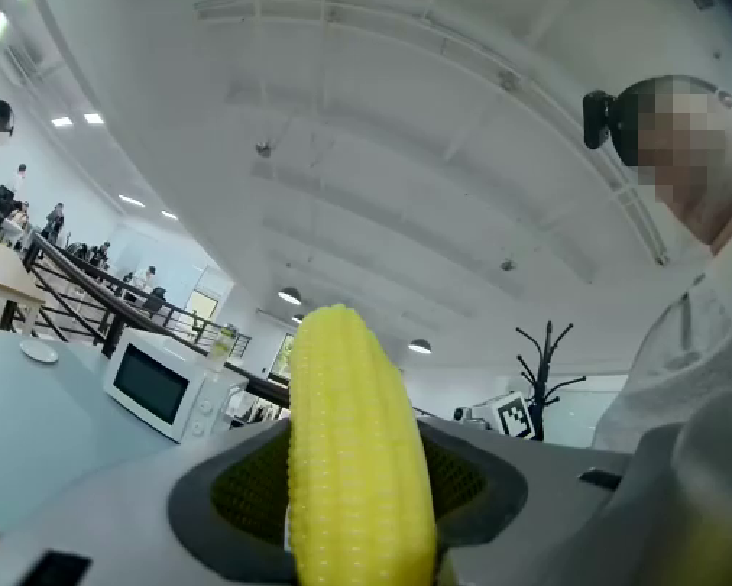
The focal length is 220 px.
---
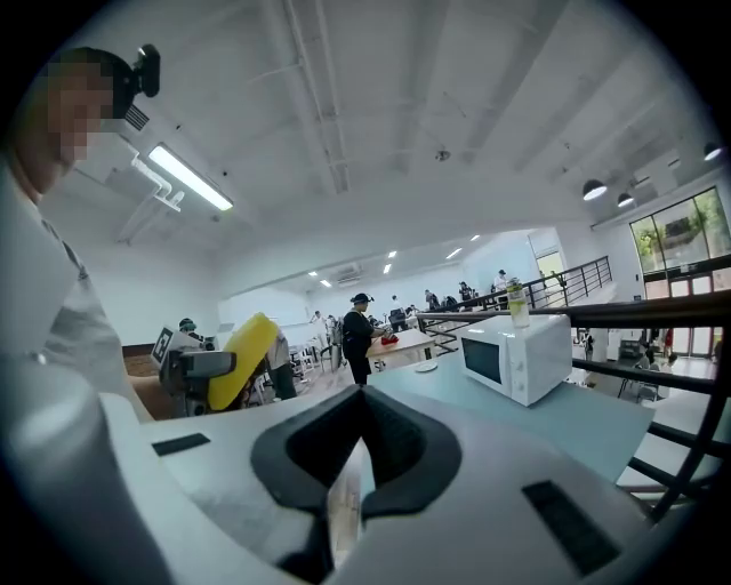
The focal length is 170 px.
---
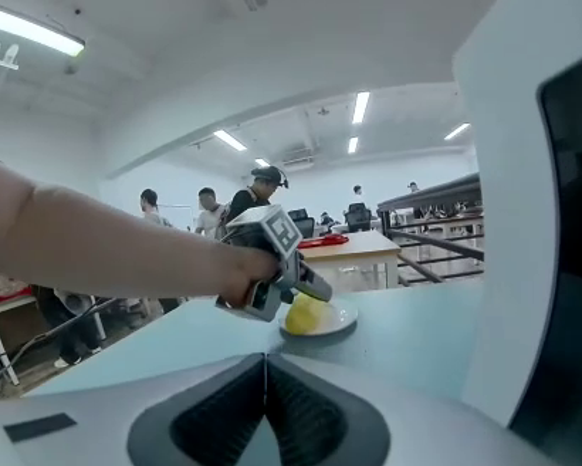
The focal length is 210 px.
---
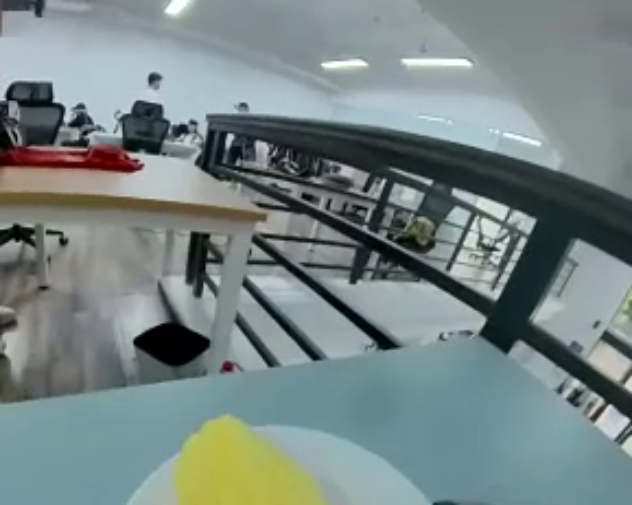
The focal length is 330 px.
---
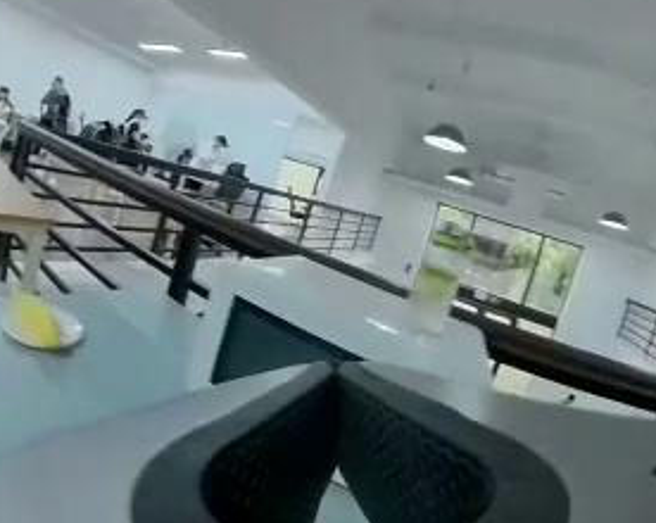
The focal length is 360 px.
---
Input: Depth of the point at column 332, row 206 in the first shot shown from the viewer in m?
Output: 3.4
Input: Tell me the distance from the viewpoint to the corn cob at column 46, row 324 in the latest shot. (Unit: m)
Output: 0.6
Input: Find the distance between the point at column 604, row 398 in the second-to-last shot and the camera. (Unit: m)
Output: 0.3
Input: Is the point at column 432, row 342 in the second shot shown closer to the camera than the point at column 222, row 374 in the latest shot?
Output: no
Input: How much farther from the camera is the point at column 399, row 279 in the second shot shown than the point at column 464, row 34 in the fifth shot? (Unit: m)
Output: 2.5
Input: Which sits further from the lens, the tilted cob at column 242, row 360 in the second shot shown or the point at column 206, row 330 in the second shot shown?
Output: point at column 206, row 330 in the second shot shown
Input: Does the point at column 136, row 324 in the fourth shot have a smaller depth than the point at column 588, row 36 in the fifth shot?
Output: yes
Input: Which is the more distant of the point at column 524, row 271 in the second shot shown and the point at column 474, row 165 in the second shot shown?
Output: point at column 524, row 271 in the second shot shown
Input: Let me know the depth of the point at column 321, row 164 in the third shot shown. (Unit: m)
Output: 5.0
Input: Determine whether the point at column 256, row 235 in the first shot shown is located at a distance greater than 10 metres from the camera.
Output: no
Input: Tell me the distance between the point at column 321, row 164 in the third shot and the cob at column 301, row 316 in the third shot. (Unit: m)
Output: 5.0
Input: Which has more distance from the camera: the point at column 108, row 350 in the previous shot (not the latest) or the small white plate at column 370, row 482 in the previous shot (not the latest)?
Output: point at column 108, row 350 in the previous shot (not the latest)
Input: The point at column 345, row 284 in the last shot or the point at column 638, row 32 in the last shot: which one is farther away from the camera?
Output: point at column 638, row 32 in the last shot
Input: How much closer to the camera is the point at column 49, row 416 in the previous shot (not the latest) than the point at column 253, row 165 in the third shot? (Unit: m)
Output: 4.8
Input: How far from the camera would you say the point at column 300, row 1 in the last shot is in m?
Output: 3.0
